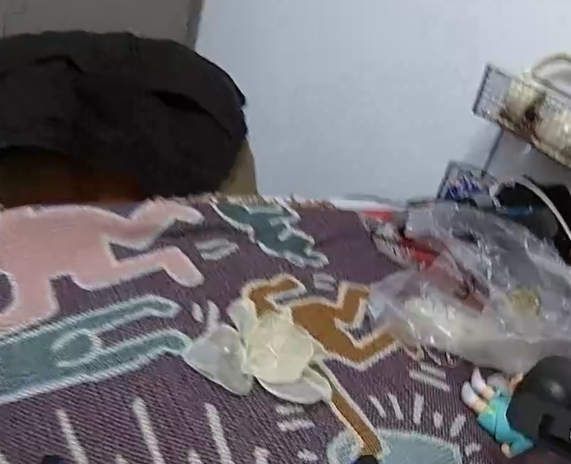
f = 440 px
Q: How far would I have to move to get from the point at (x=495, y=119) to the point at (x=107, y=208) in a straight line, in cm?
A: 64.4 centimeters
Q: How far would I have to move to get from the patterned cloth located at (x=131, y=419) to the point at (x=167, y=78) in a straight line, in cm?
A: 52.0 centimeters
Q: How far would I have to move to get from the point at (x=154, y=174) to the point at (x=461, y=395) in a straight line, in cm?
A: 47.4 centimeters
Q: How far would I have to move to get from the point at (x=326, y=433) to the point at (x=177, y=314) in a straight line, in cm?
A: 14.4 centimeters
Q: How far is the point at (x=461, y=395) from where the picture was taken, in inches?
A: 13.5 inches
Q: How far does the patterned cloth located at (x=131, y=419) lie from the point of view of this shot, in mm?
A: 234 millimeters
